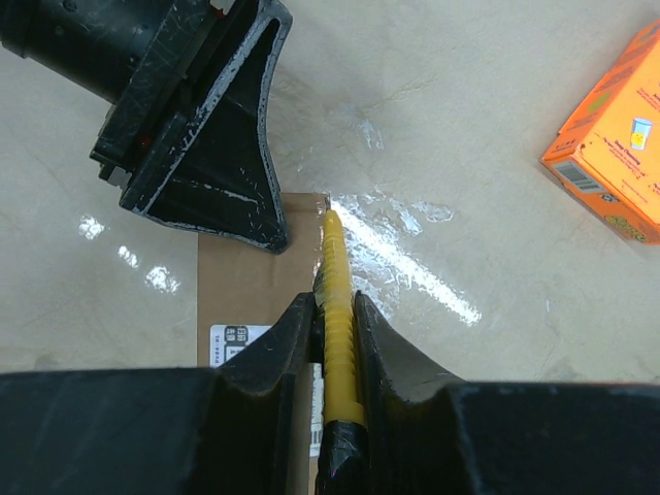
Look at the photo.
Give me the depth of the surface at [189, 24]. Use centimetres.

13.7

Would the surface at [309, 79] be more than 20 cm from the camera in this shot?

Yes.

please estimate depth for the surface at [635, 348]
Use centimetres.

32.7

